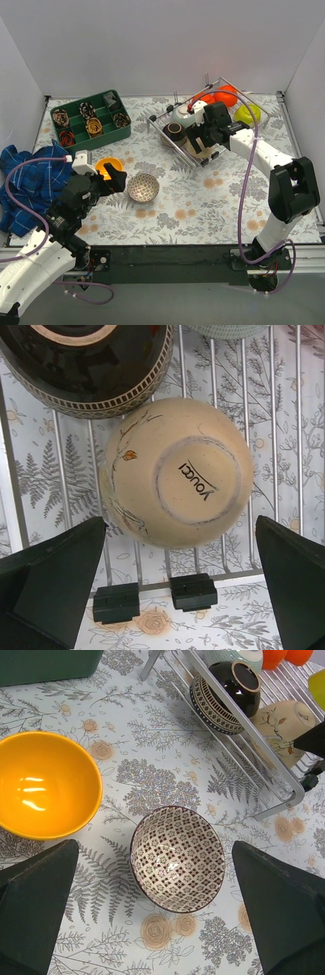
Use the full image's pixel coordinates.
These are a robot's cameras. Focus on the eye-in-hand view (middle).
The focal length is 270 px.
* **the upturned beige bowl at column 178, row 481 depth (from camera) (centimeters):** 14.4
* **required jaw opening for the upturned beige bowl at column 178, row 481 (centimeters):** 9.3
